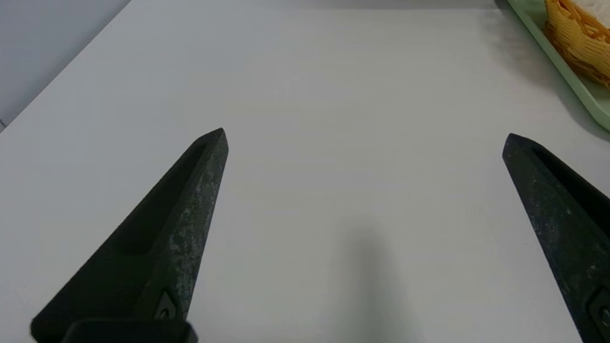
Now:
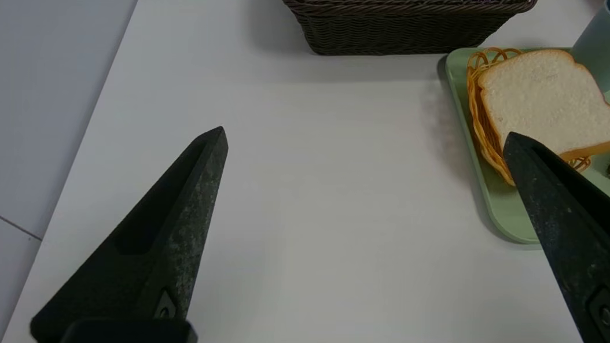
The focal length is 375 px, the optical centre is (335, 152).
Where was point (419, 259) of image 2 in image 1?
[501, 160]
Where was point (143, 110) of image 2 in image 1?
[159, 29]
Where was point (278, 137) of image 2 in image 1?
[309, 49]
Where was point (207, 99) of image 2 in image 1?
[231, 21]
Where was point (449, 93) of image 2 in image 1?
[513, 17]
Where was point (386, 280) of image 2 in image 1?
[456, 179]
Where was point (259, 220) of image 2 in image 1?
[281, 116]
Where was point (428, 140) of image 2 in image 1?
[494, 53]
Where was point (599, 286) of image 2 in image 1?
on the gripper
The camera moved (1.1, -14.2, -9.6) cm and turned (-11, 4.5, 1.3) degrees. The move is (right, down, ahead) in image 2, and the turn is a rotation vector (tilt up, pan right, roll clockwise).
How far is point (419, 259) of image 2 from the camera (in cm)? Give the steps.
Match in image 1: (501, 160)
Lens distortion: small
With the camera's turn undone = (501, 160) rotated by (11, -4.5, -1.3) degrees = (468, 85)
Disparity in y = 85 − 259 = -174 px
Pixels from centre = 85 − 152 = -67 px
Depth = (focal length × move down − pixels from centre × move ahead) / disparity = (375 × (-14.2) − (-67) × (-9.6)) / (-174) = (-5325 − 643.2) / (-174) = -5968.2 / (-174) = 34.3 cm
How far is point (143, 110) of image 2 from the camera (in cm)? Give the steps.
Match in image 1: (159, 29)
Lens distortion: small
With the camera's turn undone = (159, 29) rotated by (11, -4.5, -1.3) degrees = (99, -60)
Disparity in y = -60 − 110 = -170 px
Pixels from centre = -60 − 152 = -212 px
Depth = (focal length × move down − pixels from centre × move ahead) / disparity = (375 × (-14.2) − (-212) × (-9.6)) / (-170) = (-5325 − 2035.2) / (-170) = -7360.2 / (-170) = 43.3 cm
